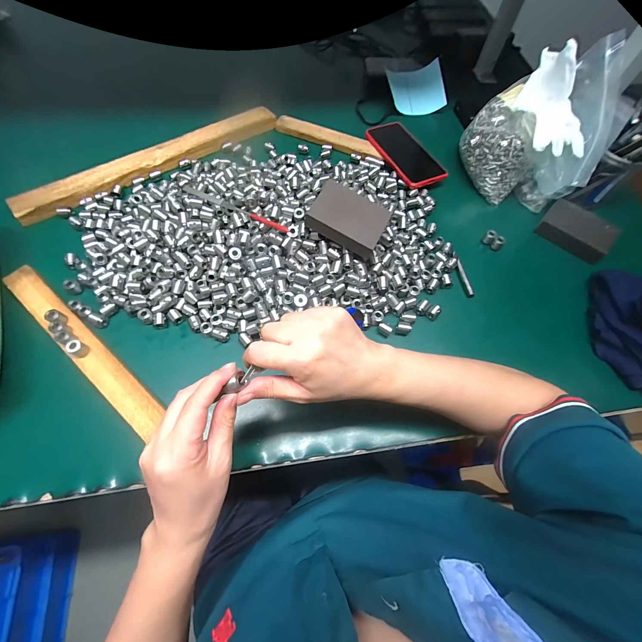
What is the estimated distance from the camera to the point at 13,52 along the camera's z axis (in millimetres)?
689

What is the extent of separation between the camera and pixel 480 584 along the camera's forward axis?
0.151 meters

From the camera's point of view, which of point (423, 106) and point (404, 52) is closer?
point (423, 106)

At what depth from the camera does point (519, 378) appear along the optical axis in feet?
0.979

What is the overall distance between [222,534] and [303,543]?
258 mm

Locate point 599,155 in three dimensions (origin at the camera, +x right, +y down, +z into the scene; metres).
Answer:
(0.400, -0.238, 0.422)

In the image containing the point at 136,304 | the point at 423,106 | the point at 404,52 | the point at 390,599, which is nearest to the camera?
the point at 390,599

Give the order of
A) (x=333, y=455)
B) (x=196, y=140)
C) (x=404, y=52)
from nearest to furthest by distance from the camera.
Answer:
1. (x=333, y=455)
2. (x=196, y=140)
3. (x=404, y=52)

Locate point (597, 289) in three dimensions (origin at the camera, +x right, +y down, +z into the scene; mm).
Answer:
(402, -45, 428)

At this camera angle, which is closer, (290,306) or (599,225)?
(290,306)

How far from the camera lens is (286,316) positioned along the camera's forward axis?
27.0cm

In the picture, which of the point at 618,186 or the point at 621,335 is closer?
the point at 621,335

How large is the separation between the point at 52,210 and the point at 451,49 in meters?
0.863

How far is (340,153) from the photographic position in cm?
54.7

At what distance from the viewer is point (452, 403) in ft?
0.924

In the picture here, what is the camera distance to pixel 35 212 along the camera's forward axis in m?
0.442

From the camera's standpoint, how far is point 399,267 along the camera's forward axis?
421 millimetres

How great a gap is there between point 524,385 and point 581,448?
0.241 feet

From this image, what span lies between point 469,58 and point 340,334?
0.812 metres

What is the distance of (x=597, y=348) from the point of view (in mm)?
394

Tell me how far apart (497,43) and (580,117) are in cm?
33.7

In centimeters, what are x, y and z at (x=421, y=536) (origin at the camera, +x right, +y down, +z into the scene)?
(7.1, 15.3, 20.8)

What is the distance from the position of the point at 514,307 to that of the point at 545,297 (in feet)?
0.163
